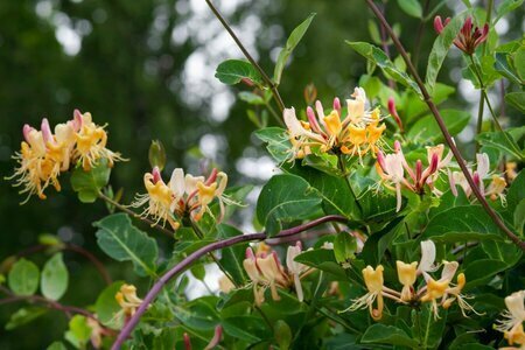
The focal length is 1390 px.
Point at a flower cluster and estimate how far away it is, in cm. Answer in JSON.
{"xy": [408, 280], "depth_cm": 67.5}
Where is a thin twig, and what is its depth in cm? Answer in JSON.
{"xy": [135, 215], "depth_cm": 78.9}
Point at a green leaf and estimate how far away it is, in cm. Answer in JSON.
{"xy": [462, 225], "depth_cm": 70.3}
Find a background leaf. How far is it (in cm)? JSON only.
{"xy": [441, 50], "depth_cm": 69.6}
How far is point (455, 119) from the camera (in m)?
0.932
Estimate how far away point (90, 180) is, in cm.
82.0
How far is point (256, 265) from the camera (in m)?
0.759
